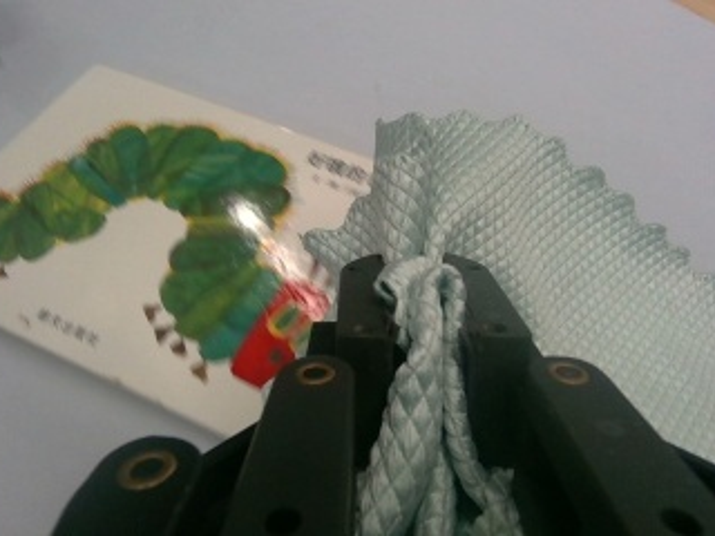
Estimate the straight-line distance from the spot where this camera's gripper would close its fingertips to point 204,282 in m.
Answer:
0.10

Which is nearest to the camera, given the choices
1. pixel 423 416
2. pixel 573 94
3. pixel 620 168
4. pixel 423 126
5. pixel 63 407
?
pixel 423 416

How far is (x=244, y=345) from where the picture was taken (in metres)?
0.17

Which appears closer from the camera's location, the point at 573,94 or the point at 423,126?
the point at 423,126

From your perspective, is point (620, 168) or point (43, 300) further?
point (620, 168)

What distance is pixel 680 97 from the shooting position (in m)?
0.26

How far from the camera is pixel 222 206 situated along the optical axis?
0.662 ft

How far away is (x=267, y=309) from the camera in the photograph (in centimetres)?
18.1

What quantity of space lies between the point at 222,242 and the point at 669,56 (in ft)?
0.89

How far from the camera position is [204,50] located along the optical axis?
0.27 metres

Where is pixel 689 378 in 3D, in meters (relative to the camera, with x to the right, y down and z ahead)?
(0.110, 0.037, 0.158)

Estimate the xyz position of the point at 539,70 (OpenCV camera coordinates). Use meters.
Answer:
(0.102, -0.111, 0.268)

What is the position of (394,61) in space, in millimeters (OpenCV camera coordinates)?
(21, -115, 270)

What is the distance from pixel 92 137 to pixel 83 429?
0.413 ft

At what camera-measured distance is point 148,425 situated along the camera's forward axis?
0.566 ft

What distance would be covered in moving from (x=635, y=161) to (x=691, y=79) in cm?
7.9

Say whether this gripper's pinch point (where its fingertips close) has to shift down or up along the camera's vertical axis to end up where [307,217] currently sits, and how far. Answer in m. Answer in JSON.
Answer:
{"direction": "up", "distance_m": 0.027}

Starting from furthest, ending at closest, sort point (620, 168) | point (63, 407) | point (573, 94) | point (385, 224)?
point (573, 94)
point (620, 168)
point (63, 407)
point (385, 224)

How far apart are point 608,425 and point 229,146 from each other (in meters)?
0.20

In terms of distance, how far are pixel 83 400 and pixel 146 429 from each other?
26mm

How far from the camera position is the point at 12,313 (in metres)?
0.18

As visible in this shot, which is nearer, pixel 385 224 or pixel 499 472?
pixel 499 472

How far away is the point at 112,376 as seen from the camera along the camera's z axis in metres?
0.17

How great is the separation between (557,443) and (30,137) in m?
0.25

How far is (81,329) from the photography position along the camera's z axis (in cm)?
17.5

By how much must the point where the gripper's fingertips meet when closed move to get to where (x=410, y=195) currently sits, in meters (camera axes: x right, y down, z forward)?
(0.001, -0.023, 0.002)

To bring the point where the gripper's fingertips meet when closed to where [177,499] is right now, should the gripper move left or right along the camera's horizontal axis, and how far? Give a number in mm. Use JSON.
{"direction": "left", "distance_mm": 30}
